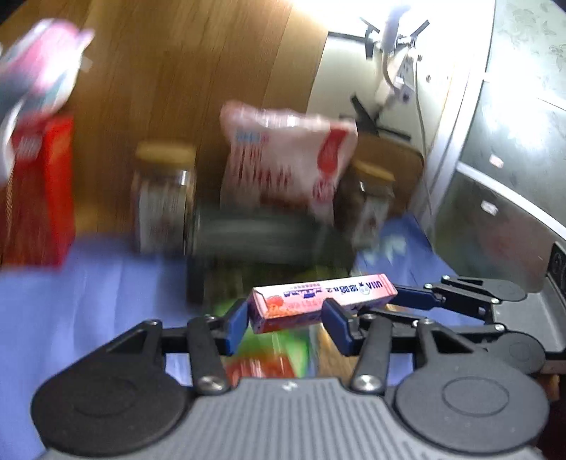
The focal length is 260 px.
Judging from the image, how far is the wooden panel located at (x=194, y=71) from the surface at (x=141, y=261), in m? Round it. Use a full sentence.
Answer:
The estimated distance from the surface at (x=141, y=261) to the wooden panel located at (x=194, y=71) is 0.30 m.
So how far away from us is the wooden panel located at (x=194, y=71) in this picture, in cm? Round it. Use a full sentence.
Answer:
The wooden panel located at (x=194, y=71) is at a depth of 32 cm.
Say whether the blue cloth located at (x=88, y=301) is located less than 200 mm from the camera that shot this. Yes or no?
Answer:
No
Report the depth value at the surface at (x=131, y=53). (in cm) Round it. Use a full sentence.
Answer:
The camera sees the surface at (x=131, y=53) at a depth of 26 cm.
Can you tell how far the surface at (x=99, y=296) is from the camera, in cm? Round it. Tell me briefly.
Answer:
The depth of the surface at (x=99, y=296) is 27 cm.
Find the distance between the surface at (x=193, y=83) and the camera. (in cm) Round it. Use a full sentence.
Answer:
Along the camera's viewing axis, the surface at (x=193, y=83) is 33 cm out.
